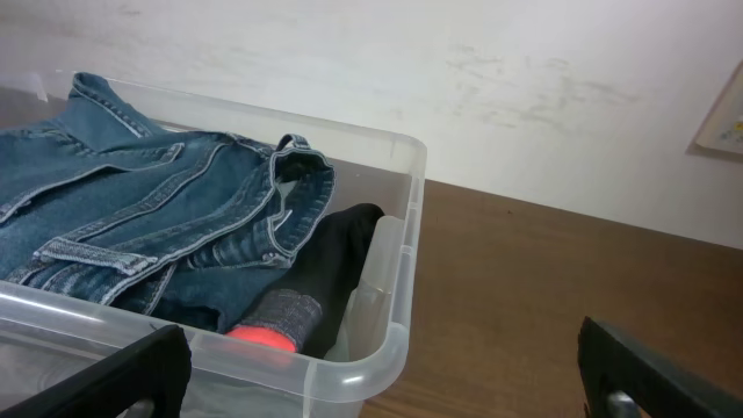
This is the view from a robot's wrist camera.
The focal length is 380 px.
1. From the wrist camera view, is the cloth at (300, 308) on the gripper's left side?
Yes.
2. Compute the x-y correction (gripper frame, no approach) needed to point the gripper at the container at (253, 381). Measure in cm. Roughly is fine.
Left by 4 centimetres, down by 4 centimetres.
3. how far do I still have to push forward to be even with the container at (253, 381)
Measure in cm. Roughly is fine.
2 centimetres.
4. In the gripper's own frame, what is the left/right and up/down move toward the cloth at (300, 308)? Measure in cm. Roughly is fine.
Left by 4 centimetres, down by 7 centimetres.
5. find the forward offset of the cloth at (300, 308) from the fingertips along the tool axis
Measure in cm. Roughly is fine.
10 centimetres.
